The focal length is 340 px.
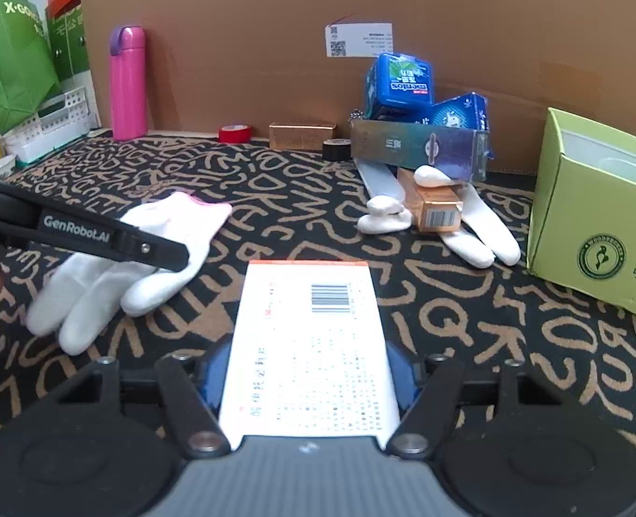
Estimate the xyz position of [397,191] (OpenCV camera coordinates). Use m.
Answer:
(0.064, -0.054, 0.275)

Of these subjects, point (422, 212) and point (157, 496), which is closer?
point (157, 496)

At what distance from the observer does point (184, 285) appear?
208 millimetres

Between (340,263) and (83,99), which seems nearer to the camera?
(340,263)

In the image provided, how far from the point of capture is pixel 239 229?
0.856 feet

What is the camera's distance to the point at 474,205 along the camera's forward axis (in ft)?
0.79

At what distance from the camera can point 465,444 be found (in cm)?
5.3

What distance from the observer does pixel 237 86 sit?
43.7cm

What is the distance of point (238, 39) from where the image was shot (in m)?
0.39

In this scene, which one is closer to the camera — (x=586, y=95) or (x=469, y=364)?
(x=469, y=364)

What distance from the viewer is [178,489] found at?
4.3 cm

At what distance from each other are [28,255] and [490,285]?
0.38 m

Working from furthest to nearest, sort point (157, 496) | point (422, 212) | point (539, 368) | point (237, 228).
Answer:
point (237, 228) → point (422, 212) → point (539, 368) → point (157, 496)

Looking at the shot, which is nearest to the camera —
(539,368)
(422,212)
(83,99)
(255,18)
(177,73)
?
(539,368)

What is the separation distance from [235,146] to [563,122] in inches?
14.73

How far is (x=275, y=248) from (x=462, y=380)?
176 mm

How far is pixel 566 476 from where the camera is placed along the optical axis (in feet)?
0.13

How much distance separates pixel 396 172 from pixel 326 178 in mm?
69

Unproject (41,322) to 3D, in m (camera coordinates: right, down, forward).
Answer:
(-0.155, 0.037, 0.149)

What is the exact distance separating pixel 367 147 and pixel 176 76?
0.36m

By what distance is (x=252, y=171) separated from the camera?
351mm

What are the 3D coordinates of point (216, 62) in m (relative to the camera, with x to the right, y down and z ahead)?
(-0.142, -0.279, 0.427)
